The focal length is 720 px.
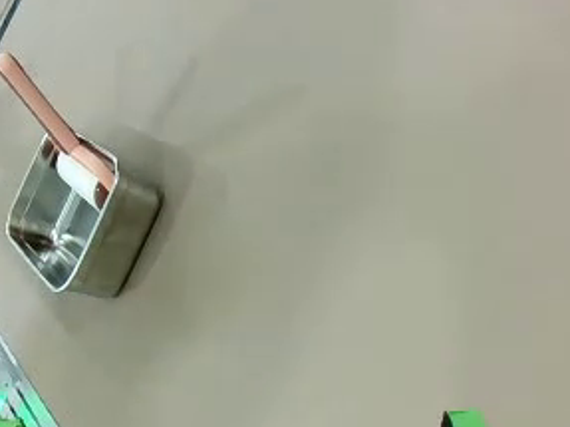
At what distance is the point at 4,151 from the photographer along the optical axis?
3.048ft

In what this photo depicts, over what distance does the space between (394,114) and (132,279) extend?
277 mm

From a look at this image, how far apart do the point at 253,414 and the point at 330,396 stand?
0.214 ft

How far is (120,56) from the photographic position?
0.782 m

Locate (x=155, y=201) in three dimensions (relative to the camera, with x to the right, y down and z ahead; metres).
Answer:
(-0.109, -0.010, 0.603)

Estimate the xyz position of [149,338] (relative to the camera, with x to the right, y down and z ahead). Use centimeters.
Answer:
(-10.8, 10.0, 56.7)

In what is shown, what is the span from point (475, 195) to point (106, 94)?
0.490m

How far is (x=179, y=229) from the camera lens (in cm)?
58.8

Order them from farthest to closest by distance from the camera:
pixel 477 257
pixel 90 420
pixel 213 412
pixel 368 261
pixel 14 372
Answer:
pixel 14 372
pixel 90 420
pixel 213 412
pixel 368 261
pixel 477 257

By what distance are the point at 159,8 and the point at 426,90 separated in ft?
1.304

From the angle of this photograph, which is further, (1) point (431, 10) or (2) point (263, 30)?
(2) point (263, 30)

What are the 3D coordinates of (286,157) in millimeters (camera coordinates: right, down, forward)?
(2, -41, 529)

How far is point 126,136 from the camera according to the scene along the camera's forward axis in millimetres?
705

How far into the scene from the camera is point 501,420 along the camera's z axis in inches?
13.66

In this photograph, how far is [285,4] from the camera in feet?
1.962

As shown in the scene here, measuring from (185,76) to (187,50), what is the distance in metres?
0.033

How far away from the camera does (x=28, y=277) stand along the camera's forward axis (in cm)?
75.4

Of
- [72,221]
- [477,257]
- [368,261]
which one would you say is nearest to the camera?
[477,257]

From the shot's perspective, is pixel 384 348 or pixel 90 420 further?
pixel 90 420

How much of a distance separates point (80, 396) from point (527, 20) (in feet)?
1.555

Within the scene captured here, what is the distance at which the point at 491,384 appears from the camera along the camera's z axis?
358 millimetres

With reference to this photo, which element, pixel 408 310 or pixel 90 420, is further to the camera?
pixel 90 420

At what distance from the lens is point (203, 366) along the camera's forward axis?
511 millimetres
